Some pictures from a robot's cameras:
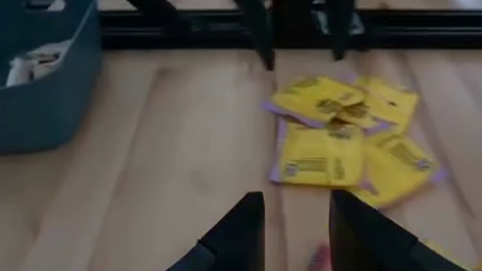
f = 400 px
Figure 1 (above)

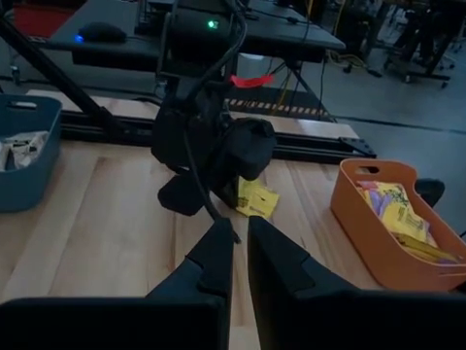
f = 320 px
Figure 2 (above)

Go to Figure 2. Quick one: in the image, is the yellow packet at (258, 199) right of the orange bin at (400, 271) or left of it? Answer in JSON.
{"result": "left"}
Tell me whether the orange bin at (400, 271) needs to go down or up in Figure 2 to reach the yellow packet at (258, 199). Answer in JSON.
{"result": "up"}
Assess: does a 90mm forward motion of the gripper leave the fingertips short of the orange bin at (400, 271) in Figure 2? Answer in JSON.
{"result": true}
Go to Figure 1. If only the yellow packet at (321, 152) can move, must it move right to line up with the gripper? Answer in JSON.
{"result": false}
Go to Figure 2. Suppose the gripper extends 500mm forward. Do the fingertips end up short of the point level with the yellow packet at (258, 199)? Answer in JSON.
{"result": false}
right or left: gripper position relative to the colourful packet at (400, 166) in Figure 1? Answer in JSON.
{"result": "left"}
